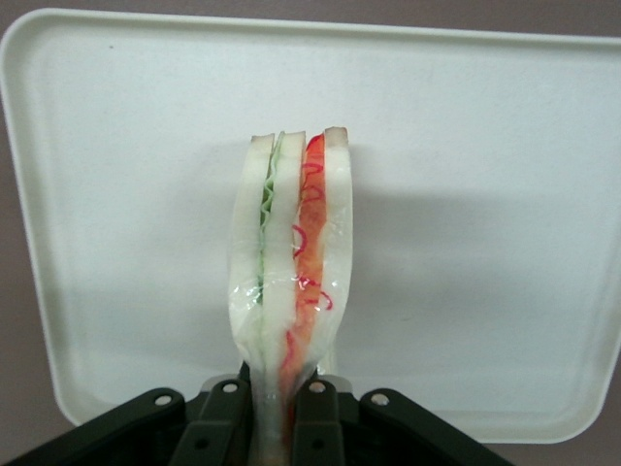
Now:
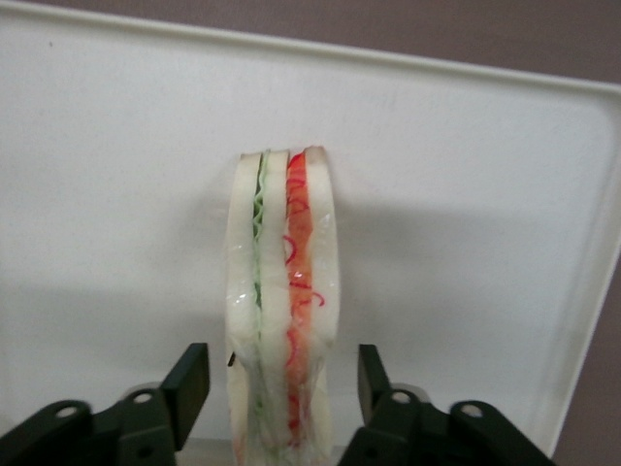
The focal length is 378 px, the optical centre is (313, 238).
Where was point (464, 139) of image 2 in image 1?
[501, 106]
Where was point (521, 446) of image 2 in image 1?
on the gripper
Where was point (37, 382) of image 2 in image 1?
[113, 359]
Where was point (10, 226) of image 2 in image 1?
[82, 218]
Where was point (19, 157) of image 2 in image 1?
[88, 154]
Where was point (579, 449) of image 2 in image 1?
out of view
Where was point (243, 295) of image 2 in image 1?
moved
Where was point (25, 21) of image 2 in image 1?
[89, 28]
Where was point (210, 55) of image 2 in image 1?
[255, 44]
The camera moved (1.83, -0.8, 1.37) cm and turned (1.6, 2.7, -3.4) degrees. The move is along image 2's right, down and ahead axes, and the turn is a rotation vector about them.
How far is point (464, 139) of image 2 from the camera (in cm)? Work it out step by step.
Same point in image 1: (501, 106)
Lens distortion: small
Corrected for the turn = (501, 106) rotated by (-1.6, -2.7, 3.4) degrees = (485, 131)
Shift in x = 485 - 464 = 21 px
Pixels from centre = 485 - 313 = 172 px
Depth = (focal length * move right - pixels from centre * move ahead) / shift = (378 * 1.83 - 172 * 1.37) / 21 = (691.74 - 235.64) / 21 = 456.1 / 21 = 21.7 cm
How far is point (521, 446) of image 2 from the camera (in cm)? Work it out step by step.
Same point in image 1: it moves with the camera, so can't triangulate
Depth by eye: about 9.1 cm
